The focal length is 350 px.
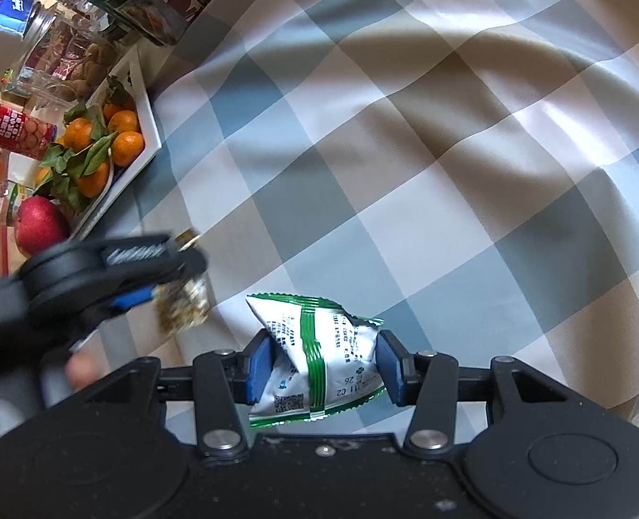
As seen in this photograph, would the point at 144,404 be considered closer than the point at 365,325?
Yes

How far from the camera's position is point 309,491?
0.05 metres

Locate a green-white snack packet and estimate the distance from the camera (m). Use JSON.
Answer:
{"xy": [317, 358], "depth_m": 0.121}

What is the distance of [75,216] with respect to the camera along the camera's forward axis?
1.185ft

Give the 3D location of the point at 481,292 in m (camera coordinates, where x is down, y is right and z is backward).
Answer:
(0.020, 0.097, -0.196)

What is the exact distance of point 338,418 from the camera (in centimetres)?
22.0

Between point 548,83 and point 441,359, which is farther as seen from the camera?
point 548,83

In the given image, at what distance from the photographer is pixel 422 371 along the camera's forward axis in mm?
96

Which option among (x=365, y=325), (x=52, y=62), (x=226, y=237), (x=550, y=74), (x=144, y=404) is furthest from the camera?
(x=52, y=62)

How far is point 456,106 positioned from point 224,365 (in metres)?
0.21

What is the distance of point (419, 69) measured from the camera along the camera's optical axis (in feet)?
0.72

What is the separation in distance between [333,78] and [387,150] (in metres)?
0.08

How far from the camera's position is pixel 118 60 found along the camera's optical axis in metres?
0.41

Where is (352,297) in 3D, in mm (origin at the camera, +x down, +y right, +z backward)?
(25, 22, -230)

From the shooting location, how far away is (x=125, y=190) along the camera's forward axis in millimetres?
352

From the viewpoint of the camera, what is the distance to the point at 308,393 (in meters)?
0.12

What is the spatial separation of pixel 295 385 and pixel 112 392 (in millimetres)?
65

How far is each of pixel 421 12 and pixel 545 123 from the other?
12.7 centimetres
